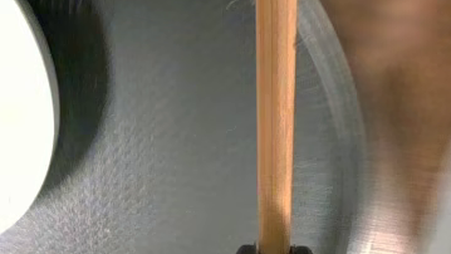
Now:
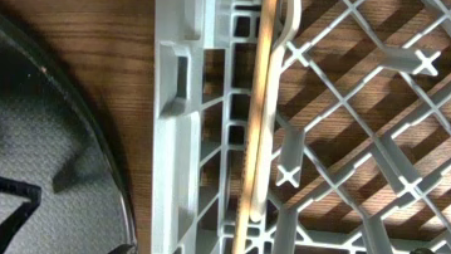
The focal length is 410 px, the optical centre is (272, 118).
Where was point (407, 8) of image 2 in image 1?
out of view
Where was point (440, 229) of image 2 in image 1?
out of view
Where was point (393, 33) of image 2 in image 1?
out of view
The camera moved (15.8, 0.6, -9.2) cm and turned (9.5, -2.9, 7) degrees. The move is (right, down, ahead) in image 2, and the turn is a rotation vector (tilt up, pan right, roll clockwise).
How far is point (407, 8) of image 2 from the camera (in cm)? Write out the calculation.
Same point in image 1: out of view, so can't triangulate
Depth by eye: about 25.1 cm
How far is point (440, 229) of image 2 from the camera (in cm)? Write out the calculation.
Same point in image 1: out of view, so can't triangulate
Depth by eye: about 27.3 cm
